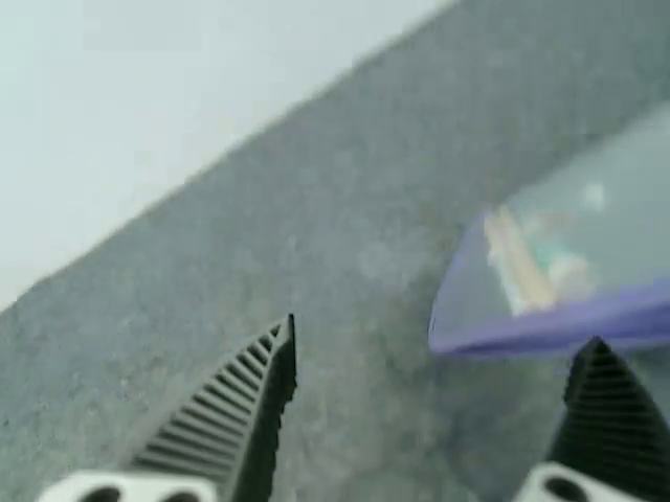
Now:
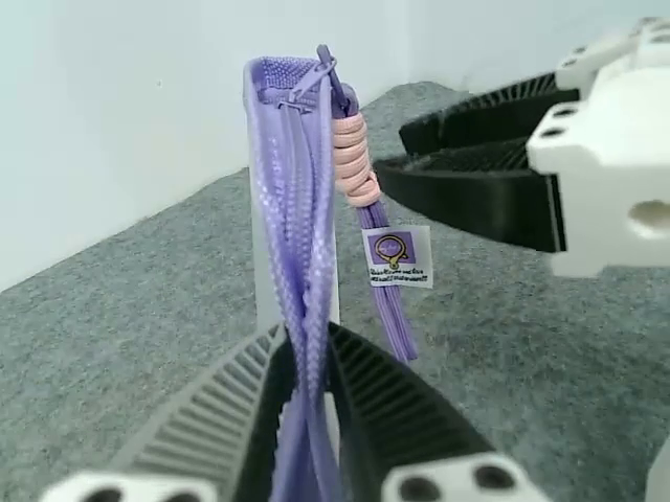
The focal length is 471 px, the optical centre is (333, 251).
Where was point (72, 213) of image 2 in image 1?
[235, 112]
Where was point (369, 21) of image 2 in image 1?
out of view
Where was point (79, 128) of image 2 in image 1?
[233, 22]
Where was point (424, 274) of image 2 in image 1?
moved
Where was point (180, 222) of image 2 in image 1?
[333, 114]
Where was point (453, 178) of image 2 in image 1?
moved
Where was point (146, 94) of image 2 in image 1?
out of view
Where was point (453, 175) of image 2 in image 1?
moved
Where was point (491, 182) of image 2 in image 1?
moved
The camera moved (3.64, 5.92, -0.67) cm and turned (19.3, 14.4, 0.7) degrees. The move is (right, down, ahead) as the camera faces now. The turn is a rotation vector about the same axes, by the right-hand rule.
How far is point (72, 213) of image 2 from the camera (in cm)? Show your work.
Match in image 1: (235, 112)
Lens distortion: small
Corrected for the turn = (235, 112) rotated by (-19.3, -14.4, -0.7) degrees = (107, 272)
Disparity in y = 272 - 213 = 59 px
Pixels from centre = 272 - 251 = 21 px
Depth = (focal length · move down - pixels from centre · move ahead) / disparity = (471 · 5.92 - 21 · (-0.67)) / 59 = (2788.32 - (-14.07)) / 59 = 2802.39 / 59 = 47.5 cm
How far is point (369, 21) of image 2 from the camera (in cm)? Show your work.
Match in image 1: out of view, so can't triangulate
Estimated depth ≈ 69.0 cm
